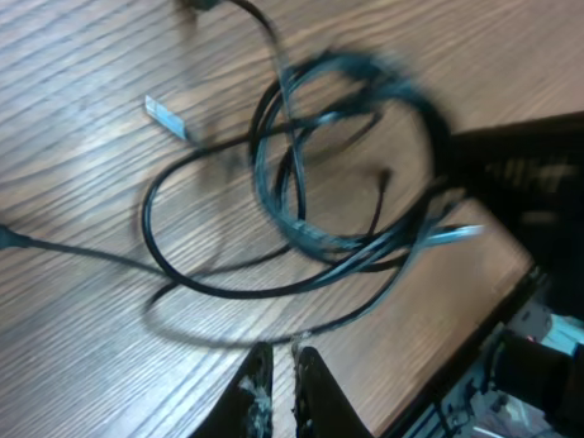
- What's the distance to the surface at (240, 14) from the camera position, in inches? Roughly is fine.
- About 11 inches.
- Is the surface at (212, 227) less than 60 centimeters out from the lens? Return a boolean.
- True
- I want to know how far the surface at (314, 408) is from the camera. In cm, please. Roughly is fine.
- About 6 centimeters.
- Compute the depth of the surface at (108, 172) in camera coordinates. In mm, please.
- About 251 millimeters.
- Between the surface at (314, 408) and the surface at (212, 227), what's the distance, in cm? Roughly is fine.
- About 23 centimeters.
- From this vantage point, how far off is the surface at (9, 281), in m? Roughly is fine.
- About 0.23 meters.
